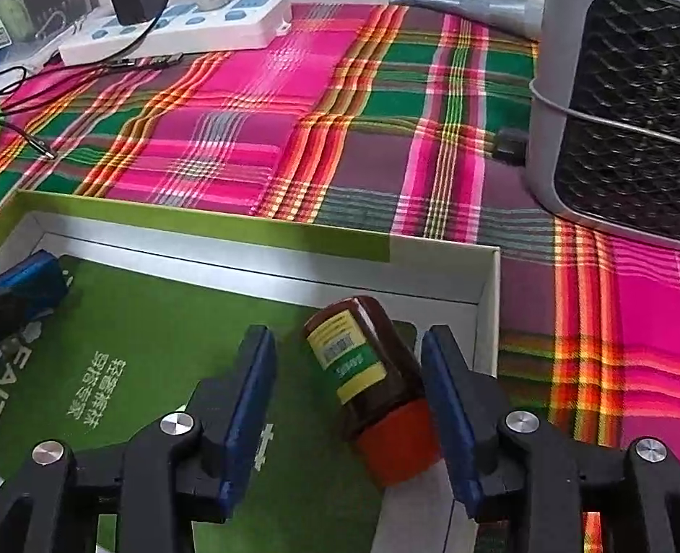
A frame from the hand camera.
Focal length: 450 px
Query: the depth at the bottle at pixel (372, 384)?
Result: approximately 4.9 in
Query: Need the farther of the grey fan at pixel (665, 102) and the spot at (673, 337) from the camera.
Result: the spot at (673, 337)
Query: Tell me the distance between the camera and the spot at (247, 442).
Result: approximately 3.4 in
Query: ok so the spot at (216, 510) and the spot at (601, 440), which one is further away from the camera in this shot
Result: the spot at (601, 440)
Query: Please identify which of the spot at (52, 64) and the spot at (357, 25) is nearest the camera.
Result: the spot at (357, 25)
Query: What's the distance from my viewpoint to the spot at (410, 58)?
Result: approximately 11.6 in
Query: Next, the distance between the grey fan at pixel (665, 102) and the spot at (52, 64).
Result: approximately 22.5 in
